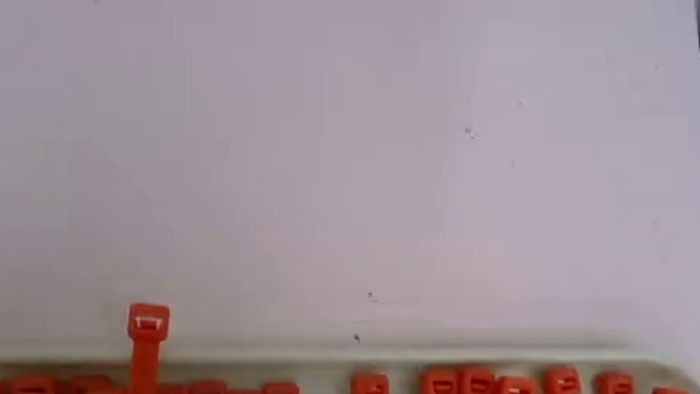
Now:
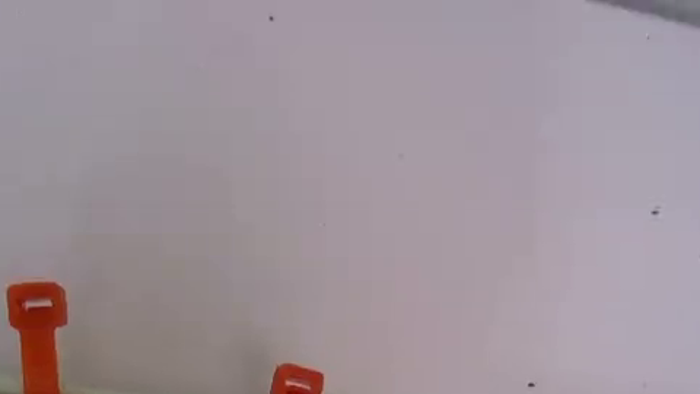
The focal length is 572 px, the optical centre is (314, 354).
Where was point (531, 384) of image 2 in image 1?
[370, 293]
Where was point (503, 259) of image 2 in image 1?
[333, 189]
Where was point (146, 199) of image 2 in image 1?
[4, 180]
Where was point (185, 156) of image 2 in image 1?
[34, 137]
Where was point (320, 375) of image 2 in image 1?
[165, 309]
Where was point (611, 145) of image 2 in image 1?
[422, 74]
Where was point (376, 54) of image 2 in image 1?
[197, 19]
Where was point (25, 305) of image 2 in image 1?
out of view
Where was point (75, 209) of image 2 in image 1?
out of view
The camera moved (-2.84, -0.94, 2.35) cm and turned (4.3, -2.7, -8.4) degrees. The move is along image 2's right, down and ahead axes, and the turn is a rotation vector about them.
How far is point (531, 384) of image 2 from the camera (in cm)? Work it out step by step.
Match in image 1: (370, 293)
Lens distortion: small
With the camera's turn undone = (370, 293) rotated by (-4.3, 2.7, 8.4) degrees = (402, 347)
Parallax in x = 402 − 531 = -129 px
Pixels from centre = 402 − 314 = 88 px
Depth = (focal length × move right − pixels from centre × move ahead) / parallax = (572 × (-2.84) − 88 × 2.35) / (-129) = (-1624.48 − 206.8) / (-129) = -1831.28 / (-129) = 14.2 cm
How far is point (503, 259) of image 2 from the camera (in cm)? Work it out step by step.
Match in image 1: (333, 189)
Lens distortion: small
With the camera's turn undone = (333, 189) rotated by (-4.3, 2.7, 8.4) degrees = (380, 240)
Parallax in x = 380 − 503 = -123 px
Pixels from centre = 380 − 314 = 66 px
Depth = (focal length × move right − pixels from centre × move ahead) / parallax = (572 × (-2.84) − 66 × 2.35) / (-123) = (-1624.48 − 155.1) / (-123) = -1779.58 / (-123) = 14.5 cm
